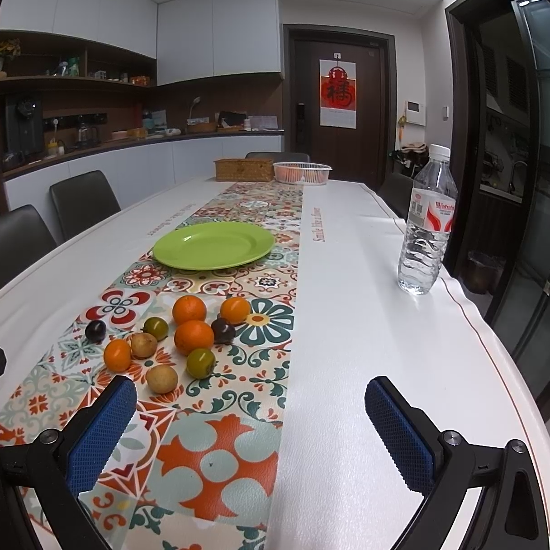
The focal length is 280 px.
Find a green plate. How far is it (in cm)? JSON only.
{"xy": [214, 245], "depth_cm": 51.0}
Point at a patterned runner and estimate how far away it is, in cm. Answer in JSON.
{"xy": [229, 471], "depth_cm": 17.2}
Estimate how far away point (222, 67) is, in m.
1.571
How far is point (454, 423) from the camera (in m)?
0.186
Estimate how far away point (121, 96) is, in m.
1.701
